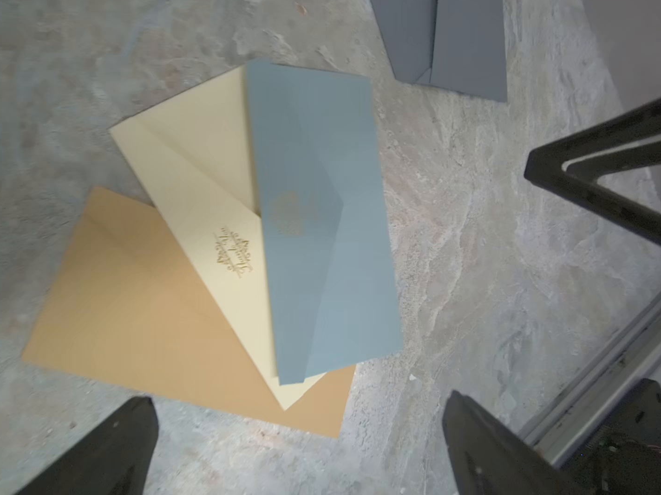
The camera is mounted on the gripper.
Which way should a wrist camera swing, right or left, to re-center its view from the smooth cream envelope at pixel (197, 188) to the matte blue-grey envelope at pixel (322, 226)?
Answer: right
In a mirrored copy of this image, which would be further right, the tan kraft envelope at pixel (138, 285) or the matte blue-grey envelope at pixel (322, 226)?
Answer: the tan kraft envelope
If a hook dragged the tan kraft envelope at pixel (138, 285) horizontally until it reached the nearer side edge of the picture, would it move right or left?
Answer: left
If something struck the smooth cream envelope at pixel (197, 188) on its left as seen in the photo, would the smooth cream envelope at pixel (197, 188) move toward the middle or the edge of the frame?
Answer: the middle
With y measured downward from the top of the image, whose center has the lower y number, the tan kraft envelope at pixel (138, 285) or the smooth cream envelope at pixel (197, 188)?
Answer: the smooth cream envelope
